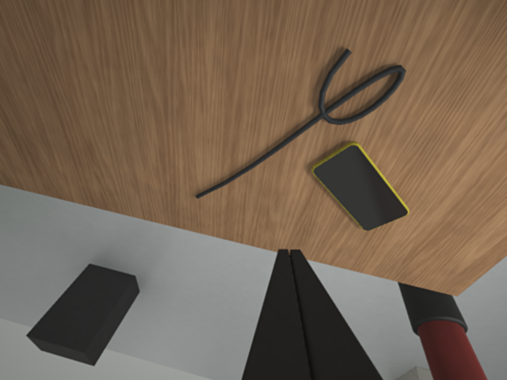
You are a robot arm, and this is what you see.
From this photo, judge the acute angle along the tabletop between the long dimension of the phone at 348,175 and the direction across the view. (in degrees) 46
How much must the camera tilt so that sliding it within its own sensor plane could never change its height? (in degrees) 38
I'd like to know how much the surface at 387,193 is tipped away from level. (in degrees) 1
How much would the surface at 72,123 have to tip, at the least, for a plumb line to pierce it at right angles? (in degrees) 0
